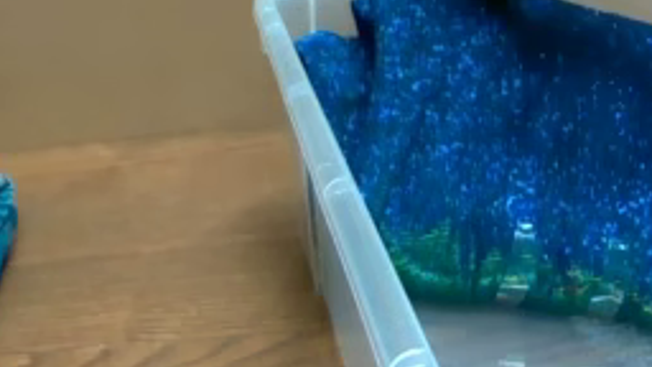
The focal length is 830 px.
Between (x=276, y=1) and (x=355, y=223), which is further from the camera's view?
(x=276, y=1)

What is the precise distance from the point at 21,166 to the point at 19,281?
0.529ft

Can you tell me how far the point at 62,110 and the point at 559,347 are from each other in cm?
39.1

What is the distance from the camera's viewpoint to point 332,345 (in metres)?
0.389

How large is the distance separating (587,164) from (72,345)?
25.3cm

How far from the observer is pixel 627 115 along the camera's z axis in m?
0.406

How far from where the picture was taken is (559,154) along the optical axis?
1.297 ft

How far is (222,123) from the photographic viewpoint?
2.064 feet

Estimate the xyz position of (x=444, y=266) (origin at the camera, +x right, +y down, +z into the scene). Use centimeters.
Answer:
(4.9, 3.6, 36.7)

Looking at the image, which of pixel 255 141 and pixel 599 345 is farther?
pixel 255 141

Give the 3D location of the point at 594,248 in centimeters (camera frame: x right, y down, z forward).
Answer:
(11.1, 2.8, 37.2)

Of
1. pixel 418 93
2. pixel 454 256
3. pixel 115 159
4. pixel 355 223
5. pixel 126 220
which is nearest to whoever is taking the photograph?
pixel 355 223

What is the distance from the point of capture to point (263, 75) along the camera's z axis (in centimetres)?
61.6

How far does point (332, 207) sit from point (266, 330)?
7.26 inches

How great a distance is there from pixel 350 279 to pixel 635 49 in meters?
0.268

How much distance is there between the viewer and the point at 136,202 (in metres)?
0.525

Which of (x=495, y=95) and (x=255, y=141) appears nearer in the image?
(x=495, y=95)

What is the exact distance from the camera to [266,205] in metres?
0.517

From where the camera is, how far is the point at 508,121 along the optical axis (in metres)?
0.398

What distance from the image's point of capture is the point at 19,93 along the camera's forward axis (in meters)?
0.590

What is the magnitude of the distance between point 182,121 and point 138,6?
0.299ft

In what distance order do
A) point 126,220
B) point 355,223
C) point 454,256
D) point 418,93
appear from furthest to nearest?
point 126,220 > point 418,93 > point 454,256 > point 355,223

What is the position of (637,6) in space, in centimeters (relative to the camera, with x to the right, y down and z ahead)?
(16.2, -9.3, 48.0)
